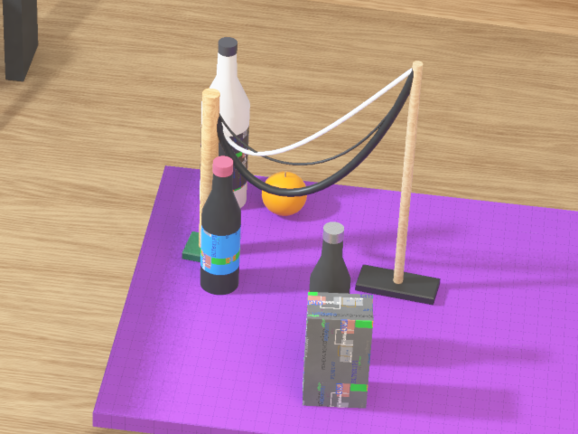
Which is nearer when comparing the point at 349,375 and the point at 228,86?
the point at 349,375

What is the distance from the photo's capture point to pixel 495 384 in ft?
11.275

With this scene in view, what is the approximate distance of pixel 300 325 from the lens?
352.6 centimetres

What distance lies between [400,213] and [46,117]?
6.159 feet

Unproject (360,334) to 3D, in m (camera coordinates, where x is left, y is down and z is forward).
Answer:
(-0.102, 0.167, 3.298)

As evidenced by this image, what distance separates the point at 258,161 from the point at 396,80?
1777mm

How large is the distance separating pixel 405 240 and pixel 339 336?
0.976ft

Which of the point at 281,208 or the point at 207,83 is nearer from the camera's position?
the point at 281,208

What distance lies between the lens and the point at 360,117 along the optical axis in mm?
5291

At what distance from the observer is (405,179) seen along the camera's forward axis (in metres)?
3.472

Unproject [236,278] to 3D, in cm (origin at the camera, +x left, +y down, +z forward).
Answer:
(8.1, 9.5, 357.4)

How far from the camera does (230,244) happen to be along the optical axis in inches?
138.60

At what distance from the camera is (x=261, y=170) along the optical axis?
5.112 meters

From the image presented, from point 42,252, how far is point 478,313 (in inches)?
59.64

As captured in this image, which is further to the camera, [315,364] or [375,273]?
[375,273]

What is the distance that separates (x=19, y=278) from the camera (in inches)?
188.18

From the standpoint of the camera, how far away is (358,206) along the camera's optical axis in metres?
3.770
